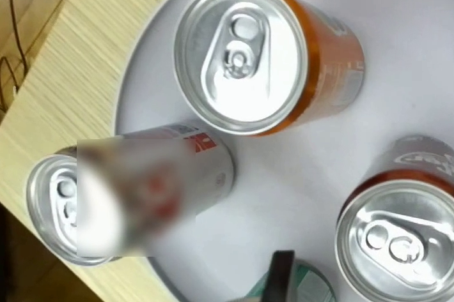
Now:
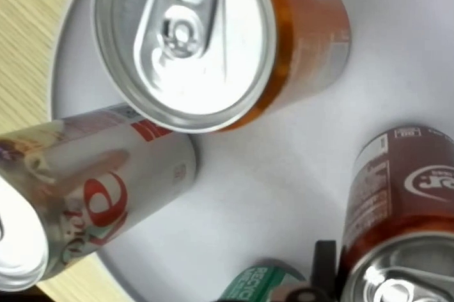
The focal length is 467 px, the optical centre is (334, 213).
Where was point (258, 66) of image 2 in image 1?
[294, 84]
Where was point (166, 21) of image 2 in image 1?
[227, 52]
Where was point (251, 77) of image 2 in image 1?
[288, 92]
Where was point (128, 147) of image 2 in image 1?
[180, 156]
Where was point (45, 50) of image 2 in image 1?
[112, 81]
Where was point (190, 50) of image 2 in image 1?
[244, 73]
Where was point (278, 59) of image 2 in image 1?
[309, 79]
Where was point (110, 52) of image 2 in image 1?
[183, 75]
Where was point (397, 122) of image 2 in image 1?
[404, 135]
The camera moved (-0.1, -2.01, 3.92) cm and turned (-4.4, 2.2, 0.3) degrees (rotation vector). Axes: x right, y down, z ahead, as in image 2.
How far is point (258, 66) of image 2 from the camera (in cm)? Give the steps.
Same point in image 1: (294, 84)
Lens distortion: small
With the camera's turn undone = (294, 84) rotated by (4.4, -2.2, -0.3) degrees = (274, 44)
Parallax in y = 44 − 66 = -22 px
Pixels from centre = 44 − 213 = -169 px
Depth = (focal length × move down − pixels from centre × move ahead) / parallax = (467 × (-2.01) − (-169) × 3.92) / (-22) = (-938.67 − (-662.48)) / (-22) = -276.19 / (-22) = 12.6 cm
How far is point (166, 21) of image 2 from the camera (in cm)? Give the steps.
Same point in image 1: (227, 52)
Lens distortion: small
With the camera's turn undone = (227, 52) rotated by (4.4, -2.2, -0.3) degrees = (203, 10)
Parallax in x = 203 − 166 = 37 px
Pixels from centre = 203 − 334 = -131 px
Depth = (focal length × move right − pixels from centre × move ahead) / parallax = (467 × (-0.1) − (-131) × 3.92) / 37 = (-46.7 − (-513.52)) / 37 = 466.82 / 37 = 12.6 cm
